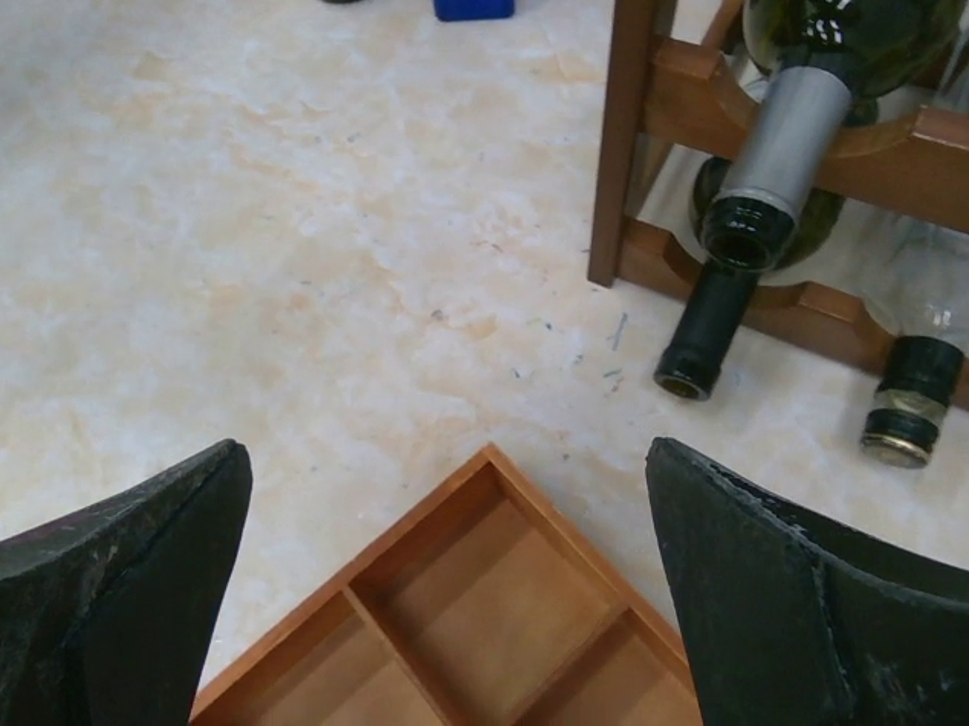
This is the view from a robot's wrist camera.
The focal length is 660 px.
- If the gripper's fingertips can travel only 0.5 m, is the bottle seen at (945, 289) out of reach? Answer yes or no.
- no
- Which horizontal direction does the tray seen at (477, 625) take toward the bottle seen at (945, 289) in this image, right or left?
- right
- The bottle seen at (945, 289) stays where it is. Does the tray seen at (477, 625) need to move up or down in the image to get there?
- up
